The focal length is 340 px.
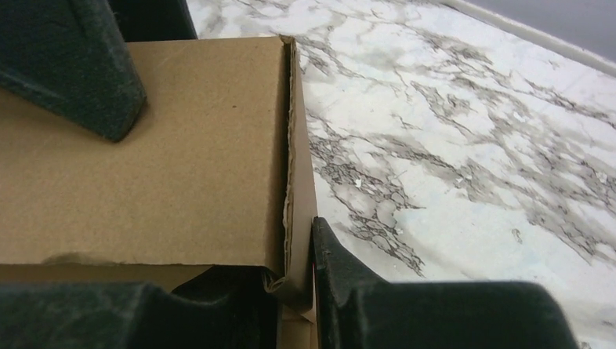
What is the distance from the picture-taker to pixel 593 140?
12.08 inches

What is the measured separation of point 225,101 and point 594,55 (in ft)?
1.608

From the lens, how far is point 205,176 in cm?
6.7

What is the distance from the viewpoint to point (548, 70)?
372 mm

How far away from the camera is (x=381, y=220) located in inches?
10.59

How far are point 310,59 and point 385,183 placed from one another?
19.8cm

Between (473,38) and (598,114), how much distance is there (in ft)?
0.537

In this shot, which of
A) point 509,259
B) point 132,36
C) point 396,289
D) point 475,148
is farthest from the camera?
point 475,148

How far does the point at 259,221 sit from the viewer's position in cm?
6.3

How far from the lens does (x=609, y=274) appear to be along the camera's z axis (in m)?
0.231

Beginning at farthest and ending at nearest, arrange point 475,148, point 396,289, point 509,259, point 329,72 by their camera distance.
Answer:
point 329,72
point 475,148
point 509,259
point 396,289

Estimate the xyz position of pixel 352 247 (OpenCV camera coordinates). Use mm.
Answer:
(33, 55, 256)

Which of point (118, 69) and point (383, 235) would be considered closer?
point (118, 69)

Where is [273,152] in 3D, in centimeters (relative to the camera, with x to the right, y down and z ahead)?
(-0.7, -0.4, 6.9)

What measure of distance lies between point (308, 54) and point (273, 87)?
36.4 centimetres

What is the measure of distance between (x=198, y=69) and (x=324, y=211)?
0.208 m

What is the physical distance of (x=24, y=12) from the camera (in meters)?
0.064

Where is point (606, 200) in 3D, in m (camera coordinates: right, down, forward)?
(0.240, 0.021, 0.267)

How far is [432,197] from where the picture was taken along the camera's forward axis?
0.917 feet

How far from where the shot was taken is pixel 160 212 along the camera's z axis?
6.4 centimetres

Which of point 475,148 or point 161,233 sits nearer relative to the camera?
point 161,233

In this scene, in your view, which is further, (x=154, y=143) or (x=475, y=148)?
(x=475, y=148)

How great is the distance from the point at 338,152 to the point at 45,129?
10.08 inches
